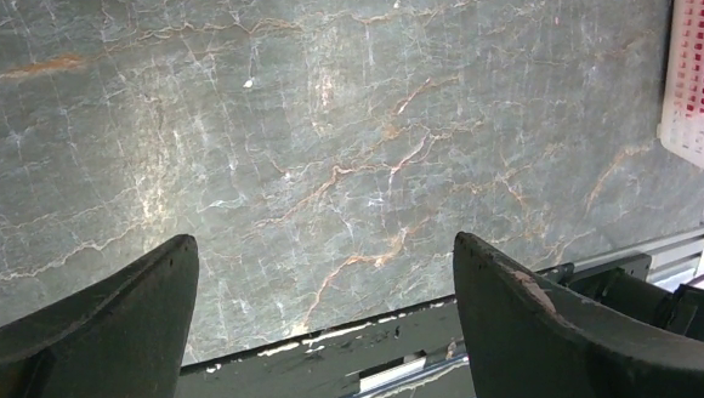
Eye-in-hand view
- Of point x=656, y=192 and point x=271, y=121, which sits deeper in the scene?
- Point x=656, y=192.
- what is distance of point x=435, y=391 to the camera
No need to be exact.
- About 45 cm.
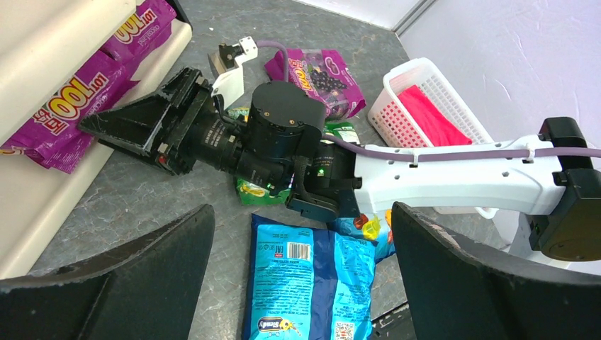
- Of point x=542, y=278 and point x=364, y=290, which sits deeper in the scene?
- Point x=364, y=290.
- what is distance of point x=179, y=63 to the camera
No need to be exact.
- About 48 cm.
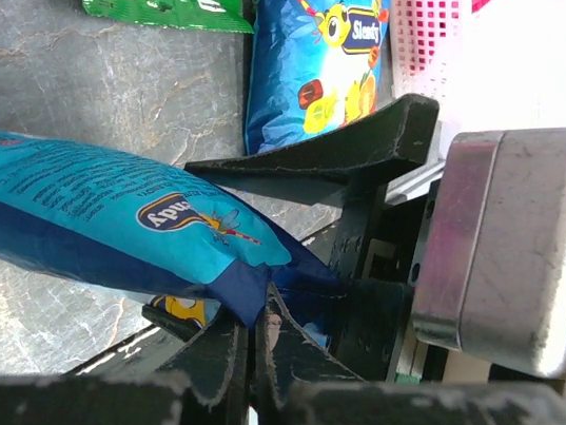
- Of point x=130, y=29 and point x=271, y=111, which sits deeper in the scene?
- Point x=271, y=111.
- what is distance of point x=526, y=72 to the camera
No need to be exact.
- About 75 cm.
